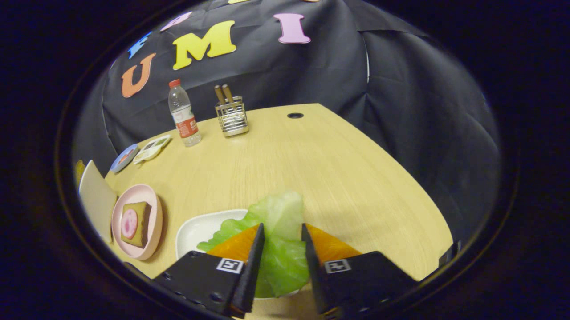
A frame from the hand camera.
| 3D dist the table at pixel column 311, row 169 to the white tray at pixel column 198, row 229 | 0.225 metres |
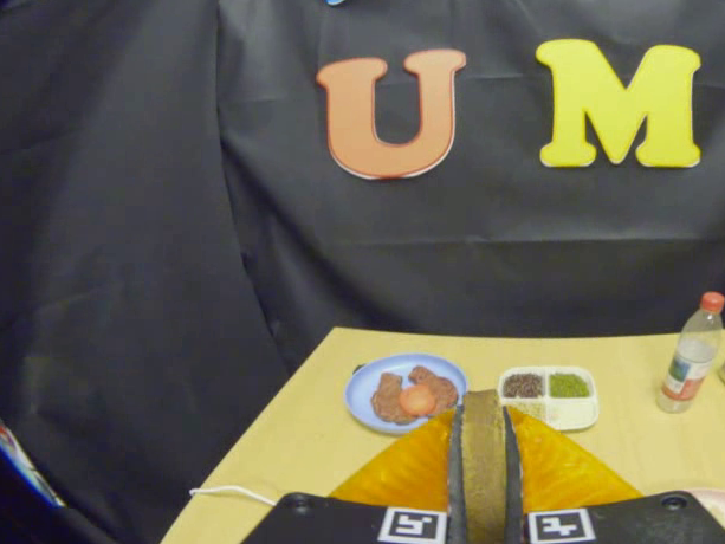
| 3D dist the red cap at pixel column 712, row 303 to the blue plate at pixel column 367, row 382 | 0.551 metres |
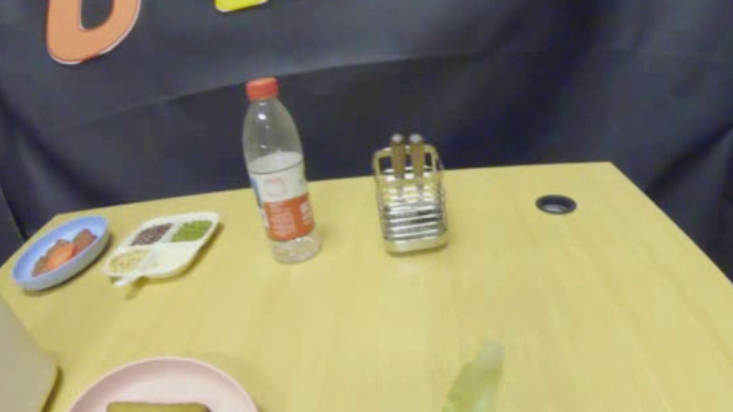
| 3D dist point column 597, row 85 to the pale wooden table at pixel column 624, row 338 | 0.621 metres |
